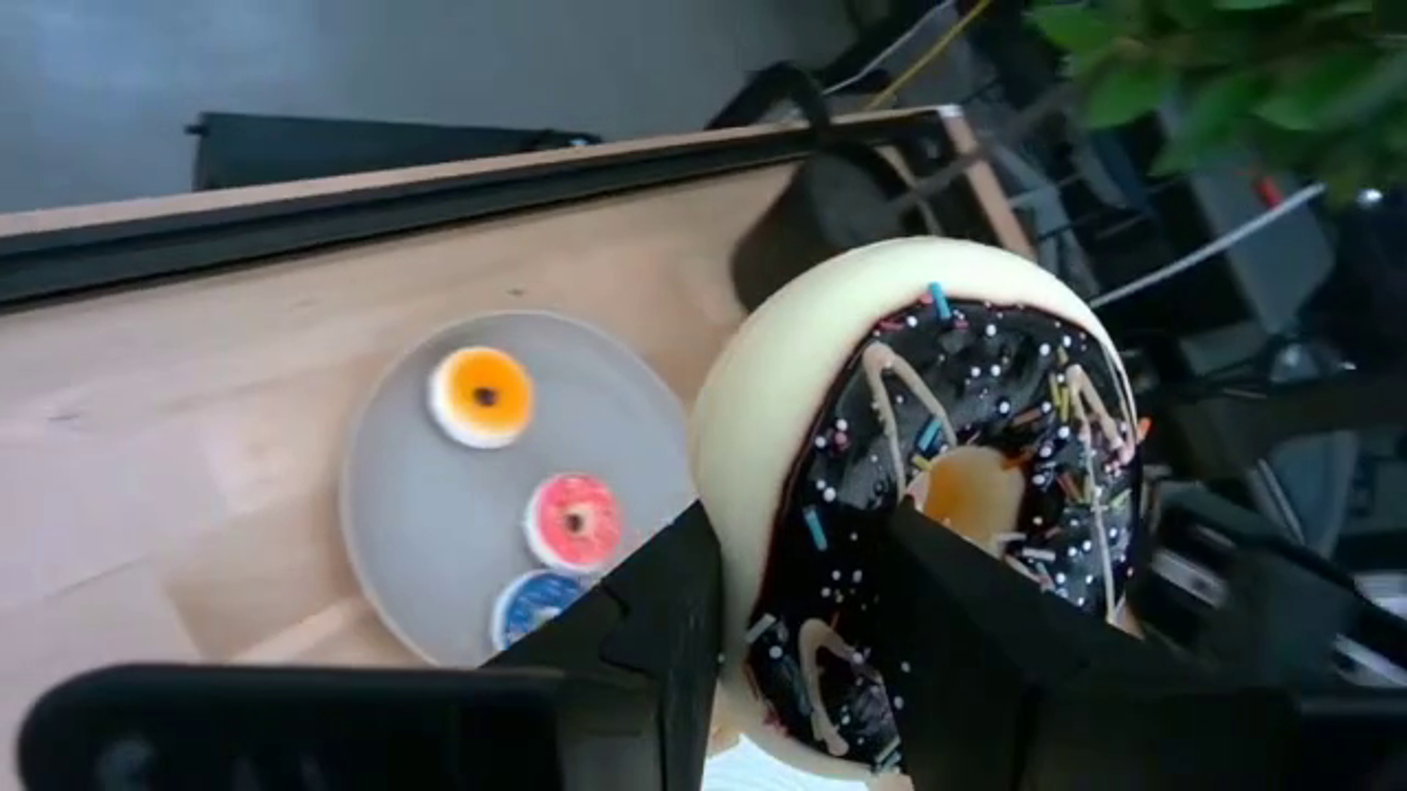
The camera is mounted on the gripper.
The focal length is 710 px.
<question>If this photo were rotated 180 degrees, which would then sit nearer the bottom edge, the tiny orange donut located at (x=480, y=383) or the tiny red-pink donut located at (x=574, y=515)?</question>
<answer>the tiny orange donut</answer>
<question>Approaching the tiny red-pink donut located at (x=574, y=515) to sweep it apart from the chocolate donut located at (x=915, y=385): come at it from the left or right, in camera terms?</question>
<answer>right</answer>
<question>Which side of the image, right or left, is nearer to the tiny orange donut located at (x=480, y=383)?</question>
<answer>left</answer>
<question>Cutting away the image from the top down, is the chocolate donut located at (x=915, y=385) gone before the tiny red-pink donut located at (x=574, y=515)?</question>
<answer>yes</answer>
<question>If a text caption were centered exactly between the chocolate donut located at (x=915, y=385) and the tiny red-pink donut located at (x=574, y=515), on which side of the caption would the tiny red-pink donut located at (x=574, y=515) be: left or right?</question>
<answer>left</answer>
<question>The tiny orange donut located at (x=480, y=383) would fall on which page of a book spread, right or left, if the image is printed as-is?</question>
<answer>left</answer>
